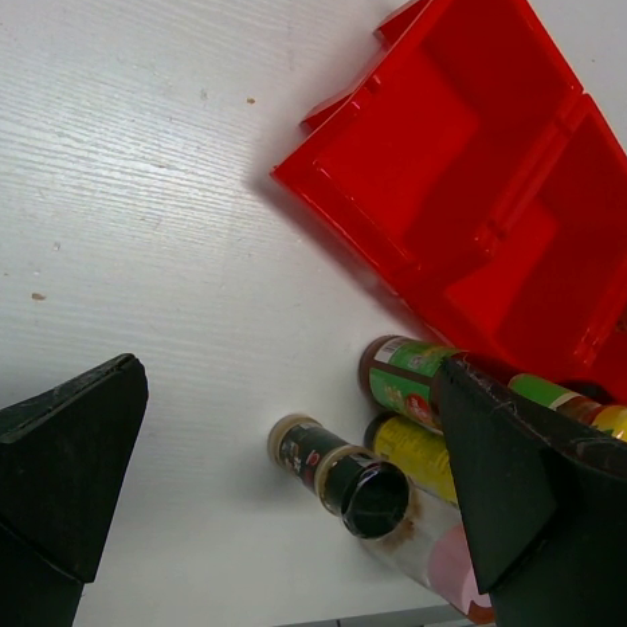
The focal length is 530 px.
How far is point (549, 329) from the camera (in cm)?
37.2
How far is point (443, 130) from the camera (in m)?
0.395
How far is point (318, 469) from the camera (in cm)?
29.7
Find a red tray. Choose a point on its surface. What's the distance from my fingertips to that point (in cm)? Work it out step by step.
Where the fingertips would meet: pixel (287, 369), depth ~ 14.9 cm
Red tray: pixel (467, 167), depth ~ 36.7 cm
Forward = object depth - fingertip depth = 36.7 - 14.9 = 21.8 cm
Right of the fingertips ~ 11.8 cm
Down from the fingertips ~ -11.6 cm
Distance = sqrt(forward**2 + right**2 + down**2) = sqrt(21.8**2 + 11.8**2 + (-11.6)**2) = 27.4 cm
